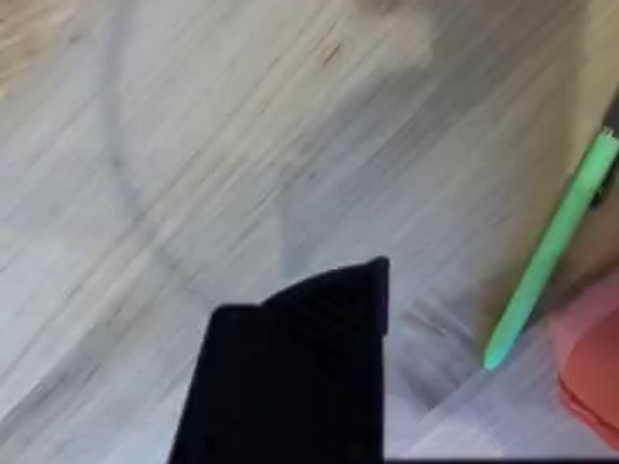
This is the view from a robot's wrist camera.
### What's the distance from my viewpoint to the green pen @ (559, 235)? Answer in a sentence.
From the lens, the green pen @ (559, 235) is about 10in away.

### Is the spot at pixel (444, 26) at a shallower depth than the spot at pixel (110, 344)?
yes

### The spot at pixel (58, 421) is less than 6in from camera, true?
no

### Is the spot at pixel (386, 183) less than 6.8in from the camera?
no

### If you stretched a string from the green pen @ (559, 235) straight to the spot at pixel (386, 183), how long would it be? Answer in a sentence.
From the green pen @ (559, 235) to the spot at pixel (386, 183) it is 3in.

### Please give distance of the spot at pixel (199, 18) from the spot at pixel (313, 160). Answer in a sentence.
The distance of the spot at pixel (199, 18) from the spot at pixel (313, 160) is about 3in.

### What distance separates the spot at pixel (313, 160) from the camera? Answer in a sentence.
The estimated depth of the spot at pixel (313, 160) from the camera is 11in.

